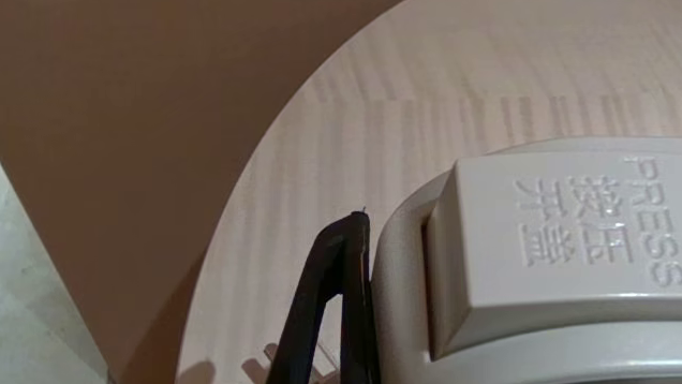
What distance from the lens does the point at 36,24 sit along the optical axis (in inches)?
17.51

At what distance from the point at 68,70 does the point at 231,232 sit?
27.9 cm

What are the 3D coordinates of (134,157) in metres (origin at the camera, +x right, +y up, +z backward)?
(-0.165, 0.028, -0.565)

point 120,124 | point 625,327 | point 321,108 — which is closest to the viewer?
point 625,327

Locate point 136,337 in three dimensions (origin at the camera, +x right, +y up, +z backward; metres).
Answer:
(-0.253, -0.180, -0.850)

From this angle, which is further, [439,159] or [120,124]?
[120,124]

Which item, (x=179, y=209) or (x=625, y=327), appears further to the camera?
(x=179, y=209)

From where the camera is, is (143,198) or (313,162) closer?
(313,162)

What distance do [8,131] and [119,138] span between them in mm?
79

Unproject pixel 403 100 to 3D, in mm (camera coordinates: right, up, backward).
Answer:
(27, 39, -302)

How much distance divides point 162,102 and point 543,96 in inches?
11.91

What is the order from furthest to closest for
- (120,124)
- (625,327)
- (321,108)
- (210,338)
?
1. (120,124)
2. (321,108)
3. (210,338)
4. (625,327)

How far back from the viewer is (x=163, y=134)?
54.7 cm

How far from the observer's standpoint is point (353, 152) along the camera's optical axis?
284 millimetres

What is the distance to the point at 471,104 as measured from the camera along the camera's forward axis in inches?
11.96

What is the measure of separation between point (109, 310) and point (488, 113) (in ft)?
1.986

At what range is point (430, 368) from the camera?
0.285 feet

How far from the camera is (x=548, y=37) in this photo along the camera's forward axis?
0.332 metres

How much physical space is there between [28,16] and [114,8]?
2.06 inches

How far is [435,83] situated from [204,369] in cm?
15.9

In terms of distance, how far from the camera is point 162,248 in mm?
684

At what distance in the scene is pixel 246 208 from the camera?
266 millimetres

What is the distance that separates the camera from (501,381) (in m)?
0.081
